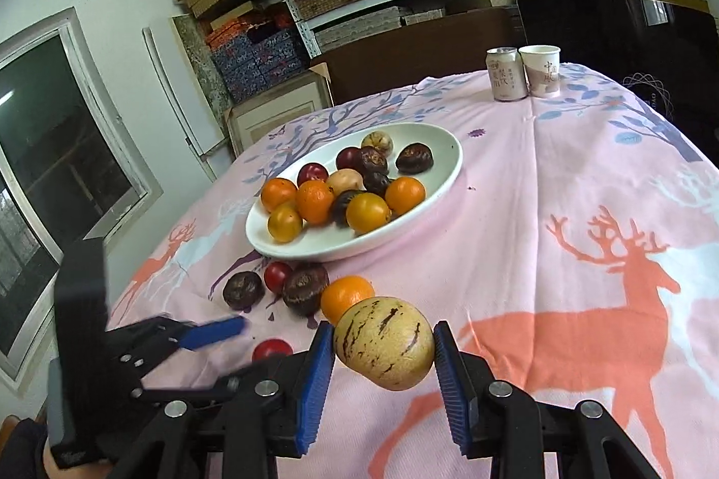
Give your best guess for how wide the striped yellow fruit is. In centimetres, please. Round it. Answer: 4
